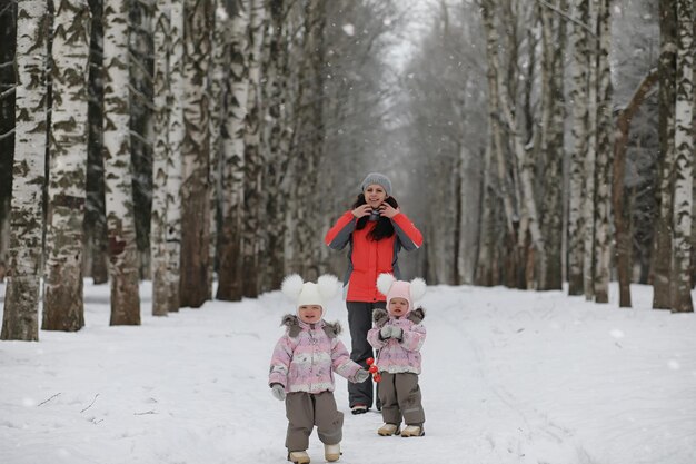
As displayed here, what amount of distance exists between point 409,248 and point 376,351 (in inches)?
37.6

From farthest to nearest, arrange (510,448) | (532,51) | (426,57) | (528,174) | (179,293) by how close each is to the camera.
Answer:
(426,57), (532,51), (528,174), (179,293), (510,448)

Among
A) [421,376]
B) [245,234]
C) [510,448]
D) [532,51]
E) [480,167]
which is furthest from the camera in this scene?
[480,167]

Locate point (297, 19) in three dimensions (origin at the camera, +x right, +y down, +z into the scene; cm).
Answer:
(-183, -767, 2736)

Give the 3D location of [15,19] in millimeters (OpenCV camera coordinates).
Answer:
(-6975, -4448, 15859)

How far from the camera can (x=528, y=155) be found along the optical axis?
2366 cm

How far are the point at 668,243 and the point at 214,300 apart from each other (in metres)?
9.17

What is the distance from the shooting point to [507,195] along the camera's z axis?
25.4 meters

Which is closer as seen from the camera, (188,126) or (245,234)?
(188,126)

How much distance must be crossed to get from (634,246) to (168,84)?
2591cm

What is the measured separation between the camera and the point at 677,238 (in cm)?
1189

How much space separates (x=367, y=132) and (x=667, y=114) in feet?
80.9

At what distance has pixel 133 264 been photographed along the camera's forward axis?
10.6m

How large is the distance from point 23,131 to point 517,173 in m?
17.2

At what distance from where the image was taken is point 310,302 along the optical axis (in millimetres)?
5266

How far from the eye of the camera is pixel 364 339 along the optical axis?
22.3ft

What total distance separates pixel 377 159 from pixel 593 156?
36825mm

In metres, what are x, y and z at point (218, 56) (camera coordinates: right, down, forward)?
(-3.08, -4.18, 18.03)

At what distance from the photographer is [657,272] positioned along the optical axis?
1328 centimetres

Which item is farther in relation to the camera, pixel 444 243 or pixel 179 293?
pixel 444 243

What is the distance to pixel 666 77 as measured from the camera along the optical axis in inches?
509

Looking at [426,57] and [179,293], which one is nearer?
[179,293]

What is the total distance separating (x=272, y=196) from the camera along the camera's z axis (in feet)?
74.2
